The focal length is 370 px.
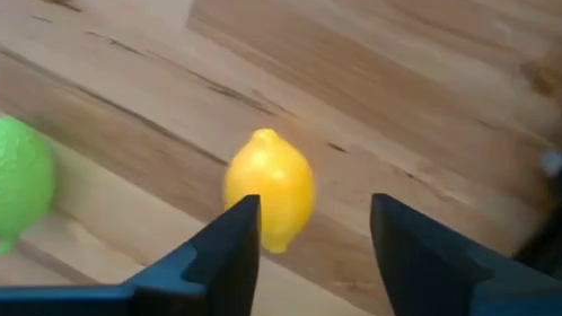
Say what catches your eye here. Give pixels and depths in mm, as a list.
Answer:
- lemon (270, 190): 162 mm

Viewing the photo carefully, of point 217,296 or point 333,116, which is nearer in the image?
point 217,296

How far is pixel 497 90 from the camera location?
16.3 centimetres

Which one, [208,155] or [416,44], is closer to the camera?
[416,44]

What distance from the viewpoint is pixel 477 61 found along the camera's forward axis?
16.0cm

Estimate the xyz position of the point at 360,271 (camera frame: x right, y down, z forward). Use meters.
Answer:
(0.045, 0.065, 0.211)

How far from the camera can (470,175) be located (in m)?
0.179

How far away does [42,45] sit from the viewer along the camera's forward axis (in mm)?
203

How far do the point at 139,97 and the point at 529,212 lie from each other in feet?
0.689

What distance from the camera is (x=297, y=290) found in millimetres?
224

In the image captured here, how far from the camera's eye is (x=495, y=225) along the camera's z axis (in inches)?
7.28

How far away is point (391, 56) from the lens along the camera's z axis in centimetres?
16.7

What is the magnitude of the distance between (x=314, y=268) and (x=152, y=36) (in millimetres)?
156

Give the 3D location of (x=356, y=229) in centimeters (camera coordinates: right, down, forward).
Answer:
(4.1, 3.9, 20.2)

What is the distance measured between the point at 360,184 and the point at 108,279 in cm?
18.5

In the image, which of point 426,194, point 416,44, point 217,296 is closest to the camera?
point 217,296

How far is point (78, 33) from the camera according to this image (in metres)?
0.196

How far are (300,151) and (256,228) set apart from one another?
103mm
